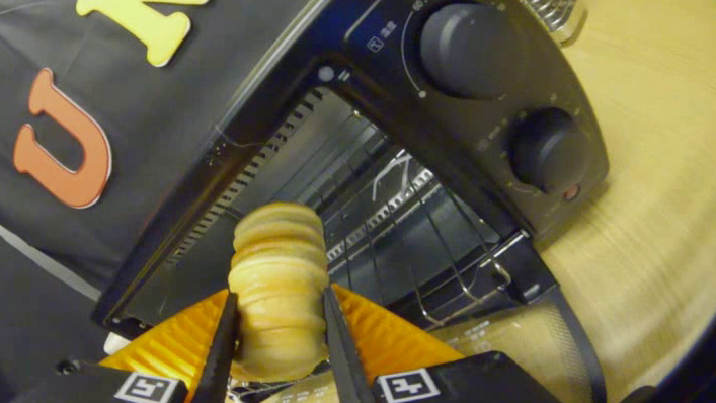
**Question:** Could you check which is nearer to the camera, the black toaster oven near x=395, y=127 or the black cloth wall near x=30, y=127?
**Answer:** the black toaster oven

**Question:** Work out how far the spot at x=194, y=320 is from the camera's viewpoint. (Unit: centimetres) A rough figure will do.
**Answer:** 10 cm

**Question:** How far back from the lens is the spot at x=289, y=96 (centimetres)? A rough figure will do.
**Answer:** 10 cm

